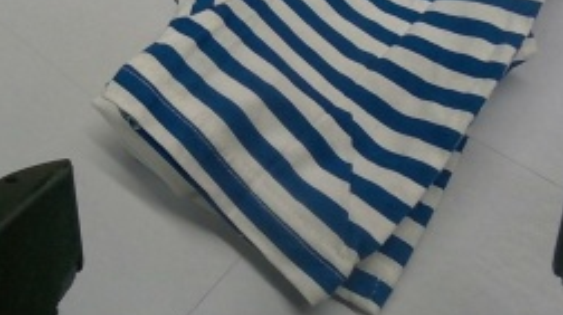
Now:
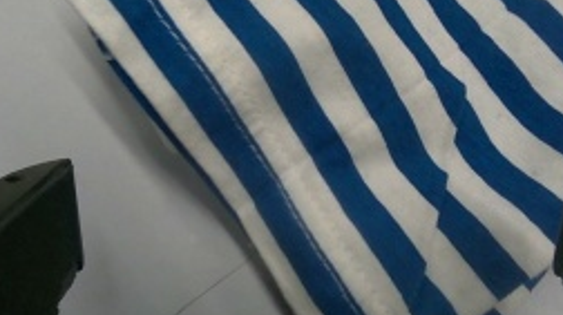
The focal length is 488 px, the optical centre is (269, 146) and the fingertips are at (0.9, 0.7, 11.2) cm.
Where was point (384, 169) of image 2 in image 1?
[312, 168]
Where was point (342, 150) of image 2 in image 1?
[285, 162]
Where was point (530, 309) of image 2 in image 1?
[429, 240]
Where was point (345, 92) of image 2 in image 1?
[278, 129]
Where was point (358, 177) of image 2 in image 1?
[297, 176]
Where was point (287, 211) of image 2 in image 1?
[258, 205]
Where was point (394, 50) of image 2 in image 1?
[302, 100]
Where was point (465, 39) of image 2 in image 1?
[346, 89]
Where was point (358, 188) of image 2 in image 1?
[299, 182]
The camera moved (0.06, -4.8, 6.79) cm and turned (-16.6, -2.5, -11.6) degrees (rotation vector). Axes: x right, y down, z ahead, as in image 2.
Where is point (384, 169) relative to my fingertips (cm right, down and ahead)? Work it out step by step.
Match in image 1: (312, 168)
Lens distortion: small
Corrected for the turn = (312, 168) rotated by (16.6, 2.5, 11.6) degrees = (344, 36)
Disparity in y = 36 - 169 = -133 px
Pixels from centre = 36 - 146 = -110 px
Depth = (focal length * move down - pixels from centre * move ahead) / disparity = (488 * (-4.8) - (-110) * 6.79) / (-133) = (-2342.4 - (-746.9)) / (-133) = -1595.5 / (-133) = 12.0 cm
Right of the camera = (x - centre x) * depth / focal length = (384 - 269) * 12.0 / 488 = 2.8 cm
Down from the camera = (y - centre y) * depth / focal length = (169 - 146) * 12.0 / 488 = 0.6 cm
Offset = (right, down, depth) - fingertips = (2.8, 0.6, 12.0) - (0.9, 0.7, 11.2) = (1.9, -0.1, 0.8) cm
Is that point where the fingertips would close? maybe
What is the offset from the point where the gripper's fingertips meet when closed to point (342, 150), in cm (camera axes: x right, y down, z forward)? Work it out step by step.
Match in image 1: (285, 162)
Lens distortion: small
Corrected for the turn = (285, 162) rotated by (16.6, 2.5, 11.6) degrees = (318, 24)
Disparity in y = 24 - 150 = -126 px
Pixels from centre = 24 - 146 = -122 px
Depth = (focal length * move down - pixels from centre * move ahead) / disparity = (488 * (-4.8) - (-122) * 6.79) / (-126) = (-2342.4 - (-828.38)) / (-126) = -1514.02 / (-126) = 12.0 cm
Right of the camera = (x - centre x) * depth / focal length = (342 - 269) * 12.0 / 488 = 1.8 cm
Down from the camera = (y - centre y) * depth / focal length = (150 - 146) * 12.0 / 488 = 0.1 cm
Offset = (right, down, depth) - fingertips = (1.8, 0.1, 12.0) - (0.9, 0.7, 11.2) = (0.9, -0.6, 0.8) cm
Is that point where the fingertips would close? maybe
